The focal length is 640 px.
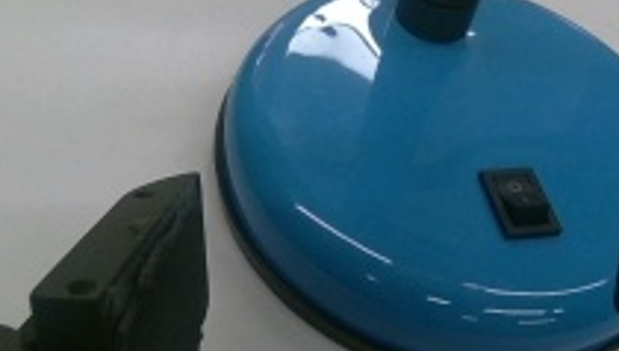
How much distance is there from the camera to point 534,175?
0.17 meters

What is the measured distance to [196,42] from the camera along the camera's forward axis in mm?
226

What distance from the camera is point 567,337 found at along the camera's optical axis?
0.15 metres

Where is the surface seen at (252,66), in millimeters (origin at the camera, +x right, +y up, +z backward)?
(-16, 31, -186)

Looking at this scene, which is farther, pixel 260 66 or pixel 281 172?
pixel 260 66

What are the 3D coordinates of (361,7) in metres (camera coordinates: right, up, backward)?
(0.017, 0.054, -0.207)

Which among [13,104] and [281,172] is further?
[13,104]

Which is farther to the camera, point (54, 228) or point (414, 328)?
point (54, 228)

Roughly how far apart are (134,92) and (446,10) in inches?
3.95

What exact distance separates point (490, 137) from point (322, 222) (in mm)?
56

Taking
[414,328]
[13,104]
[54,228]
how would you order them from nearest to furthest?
1. [414,328]
2. [54,228]
3. [13,104]

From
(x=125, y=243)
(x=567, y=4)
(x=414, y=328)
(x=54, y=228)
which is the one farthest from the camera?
(x=567, y=4)

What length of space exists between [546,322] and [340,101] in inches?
3.13

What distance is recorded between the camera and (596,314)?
150mm

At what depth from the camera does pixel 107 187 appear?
0.18 metres

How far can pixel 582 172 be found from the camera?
0.563 feet

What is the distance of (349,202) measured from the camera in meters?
0.16

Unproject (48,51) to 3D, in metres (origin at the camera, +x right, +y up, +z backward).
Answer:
(-0.084, 0.040, -0.215)

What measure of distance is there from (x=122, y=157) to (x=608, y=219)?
0.447ft

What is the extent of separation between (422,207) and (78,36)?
5.28 inches

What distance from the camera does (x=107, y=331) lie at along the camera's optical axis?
0.07 meters

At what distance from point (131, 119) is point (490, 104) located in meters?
0.11

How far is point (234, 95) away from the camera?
18.3 cm
